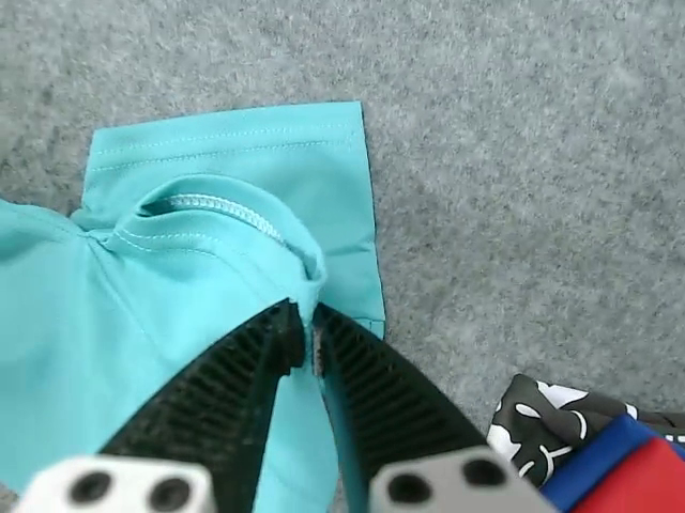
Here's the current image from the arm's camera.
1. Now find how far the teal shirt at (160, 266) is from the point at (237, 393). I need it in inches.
4.1 inches
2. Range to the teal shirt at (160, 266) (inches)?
7.4 inches
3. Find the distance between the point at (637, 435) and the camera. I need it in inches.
8.0 inches
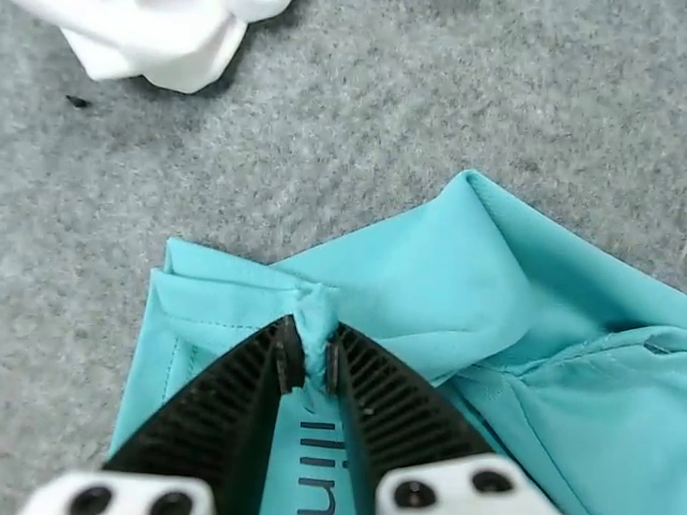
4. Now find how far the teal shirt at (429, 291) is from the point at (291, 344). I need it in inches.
2.2 inches
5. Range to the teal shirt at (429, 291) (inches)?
6.2 inches
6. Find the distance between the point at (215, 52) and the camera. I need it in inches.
6.4 inches
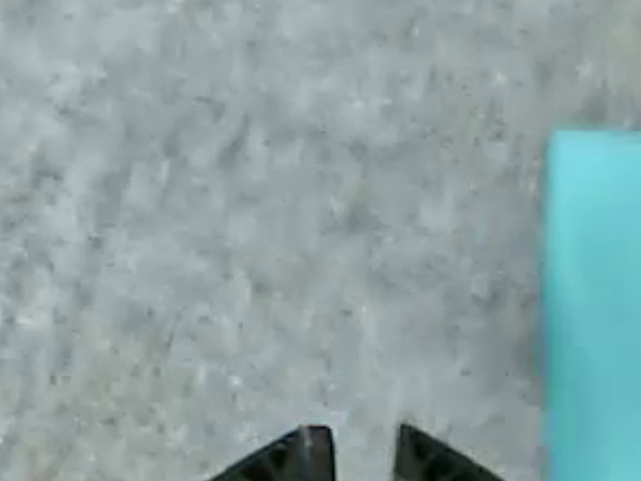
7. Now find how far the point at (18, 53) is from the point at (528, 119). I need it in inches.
3.6 inches
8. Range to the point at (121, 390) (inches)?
7.3 inches
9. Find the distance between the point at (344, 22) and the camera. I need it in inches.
7.1 inches
